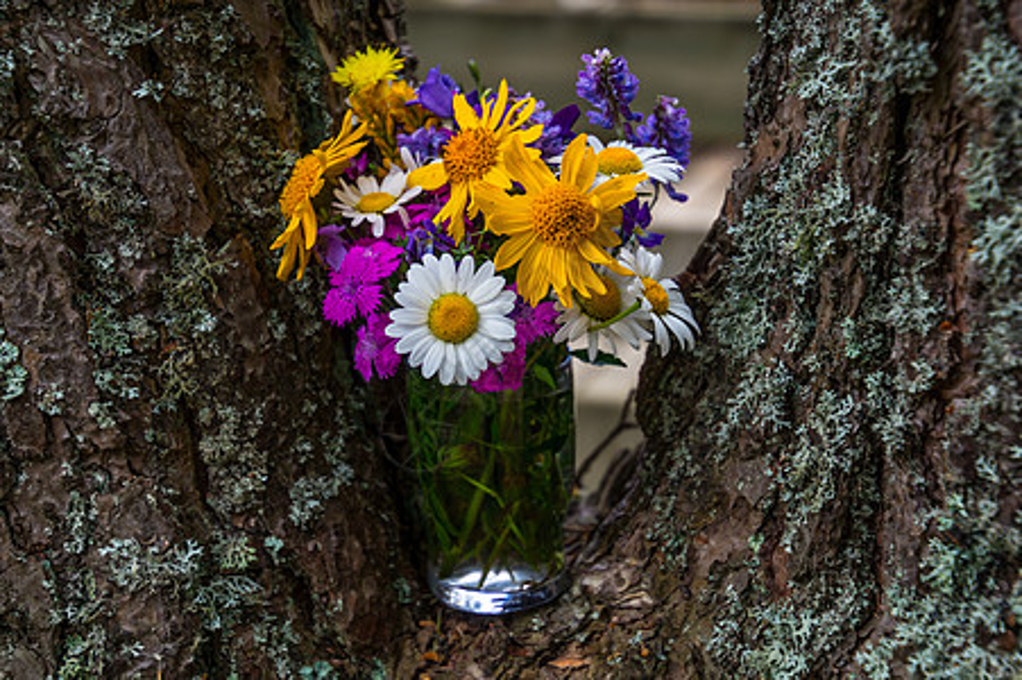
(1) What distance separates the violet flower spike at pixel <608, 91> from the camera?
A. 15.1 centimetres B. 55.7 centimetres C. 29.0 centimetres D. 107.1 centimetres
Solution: B. 55.7 centimetres
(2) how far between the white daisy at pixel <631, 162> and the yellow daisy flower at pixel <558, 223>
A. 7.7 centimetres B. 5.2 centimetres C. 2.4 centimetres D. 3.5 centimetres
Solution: B. 5.2 centimetres
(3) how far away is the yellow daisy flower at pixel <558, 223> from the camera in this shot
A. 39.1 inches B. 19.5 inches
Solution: B. 19.5 inches
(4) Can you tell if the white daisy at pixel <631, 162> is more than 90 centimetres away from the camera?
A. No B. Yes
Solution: A. No
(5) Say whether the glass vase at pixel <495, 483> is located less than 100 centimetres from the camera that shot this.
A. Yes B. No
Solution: A. Yes
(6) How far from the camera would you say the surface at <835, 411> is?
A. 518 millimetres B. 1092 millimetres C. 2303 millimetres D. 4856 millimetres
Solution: A. 518 millimetres
